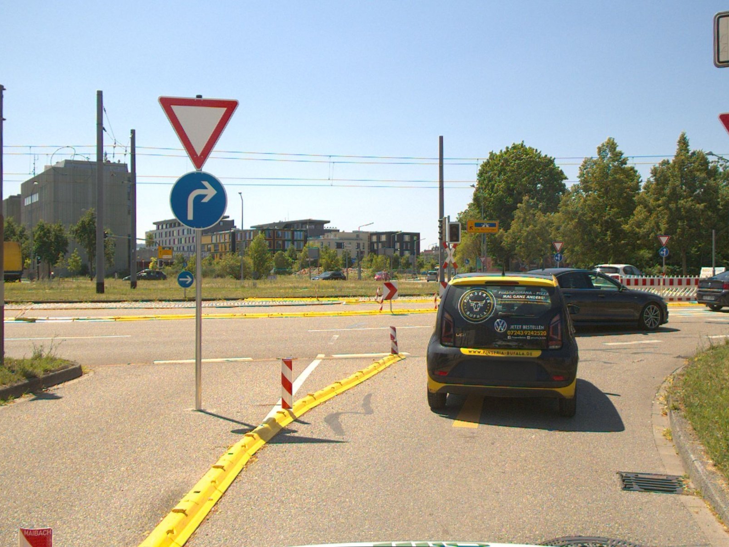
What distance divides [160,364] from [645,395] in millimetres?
7243

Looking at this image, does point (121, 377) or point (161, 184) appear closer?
point (161, 184)

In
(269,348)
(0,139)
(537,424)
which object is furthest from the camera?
(269,348)

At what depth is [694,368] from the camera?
9841mm

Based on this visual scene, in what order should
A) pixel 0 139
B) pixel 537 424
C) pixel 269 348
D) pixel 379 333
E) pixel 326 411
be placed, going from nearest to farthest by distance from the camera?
pixel 537 424 < pixel 326 411 < pixel 0 139 < pixel 269 348 < pixel 379 333

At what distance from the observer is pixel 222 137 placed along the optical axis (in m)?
8.30

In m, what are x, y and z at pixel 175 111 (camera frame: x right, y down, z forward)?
(-2.06, -1.68, 8.11)

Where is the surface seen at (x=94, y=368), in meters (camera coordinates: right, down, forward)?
(-4.00, 1.33, 11.07)

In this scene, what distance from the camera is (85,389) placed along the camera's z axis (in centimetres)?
934

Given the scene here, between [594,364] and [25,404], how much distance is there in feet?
27.3

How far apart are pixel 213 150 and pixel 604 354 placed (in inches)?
323

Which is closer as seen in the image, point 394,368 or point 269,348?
point 394,368

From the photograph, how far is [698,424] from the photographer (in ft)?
21.1

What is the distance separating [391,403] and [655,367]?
17.3ft

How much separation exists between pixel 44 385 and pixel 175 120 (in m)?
3.66

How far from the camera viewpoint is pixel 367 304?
26600mm

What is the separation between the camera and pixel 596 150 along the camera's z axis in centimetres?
6951

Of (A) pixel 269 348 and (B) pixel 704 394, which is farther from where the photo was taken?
(A) pixel 269 348

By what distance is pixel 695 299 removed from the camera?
2435 centimetres

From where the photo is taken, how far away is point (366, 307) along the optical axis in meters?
24.8

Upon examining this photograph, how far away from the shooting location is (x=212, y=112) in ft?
27.2

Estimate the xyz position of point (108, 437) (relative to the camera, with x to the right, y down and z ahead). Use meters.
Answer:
(-2.32, 1.42, 6.79)

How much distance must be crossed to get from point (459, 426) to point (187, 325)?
12233mm
